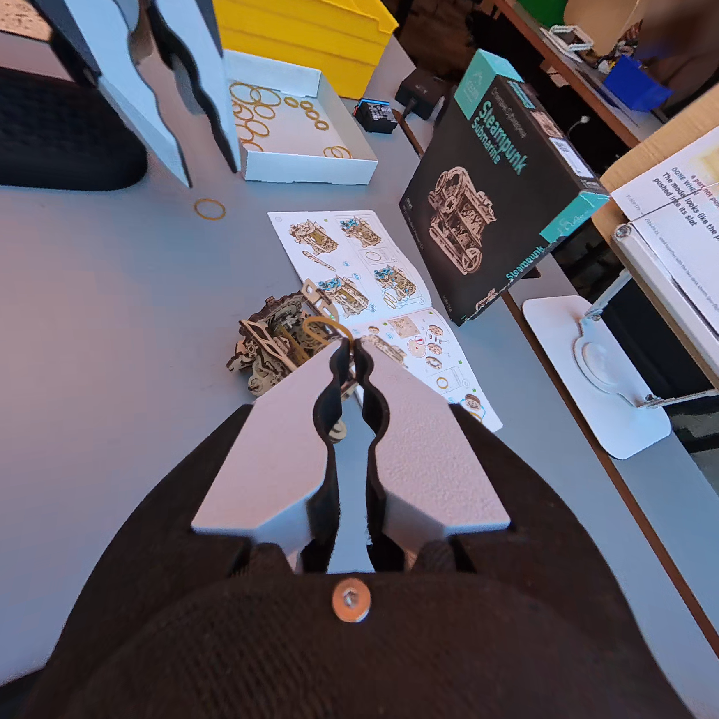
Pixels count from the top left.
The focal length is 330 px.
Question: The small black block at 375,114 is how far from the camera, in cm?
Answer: 50.9 cm

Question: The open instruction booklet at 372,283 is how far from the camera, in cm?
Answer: 35.9 cm

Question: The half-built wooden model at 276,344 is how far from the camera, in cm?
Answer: 21.6 cm

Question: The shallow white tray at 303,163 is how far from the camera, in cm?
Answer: 38.4 cm

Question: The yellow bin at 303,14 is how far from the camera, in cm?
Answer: 42.1 cm

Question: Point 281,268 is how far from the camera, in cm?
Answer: 33.1 cm

